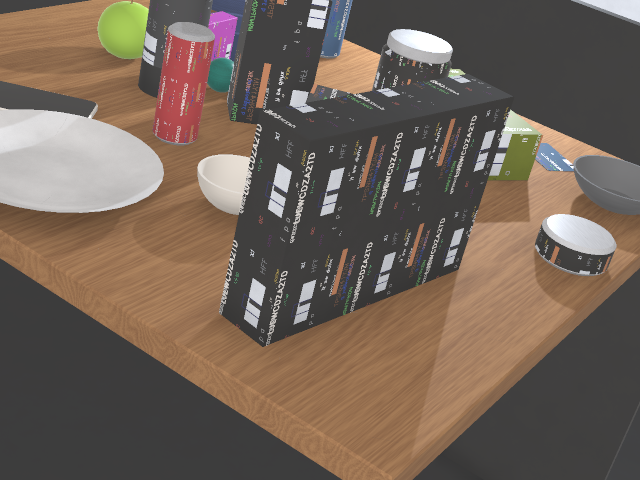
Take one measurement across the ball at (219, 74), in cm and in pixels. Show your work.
Actual size ≈ 4.4 cm
Opposite edges: (217, 91), (223, 58)
Apparent size = sqrt((223 - 217)^2 + (91 - 58)^2) = 34 px
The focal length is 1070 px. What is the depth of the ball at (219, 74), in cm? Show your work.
Distance from the camera = focal length * actual size / apparent size = 1070 * 4.4 / 34 = 138.5 cm
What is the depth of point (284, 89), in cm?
132.5
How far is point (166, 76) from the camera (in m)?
1.203
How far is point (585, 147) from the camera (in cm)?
153.0
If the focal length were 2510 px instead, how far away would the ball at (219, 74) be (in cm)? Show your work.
Distance from the camera = focal length * actual size / apparent size = 2510 * 4.4 / 34 = 324.8 cm
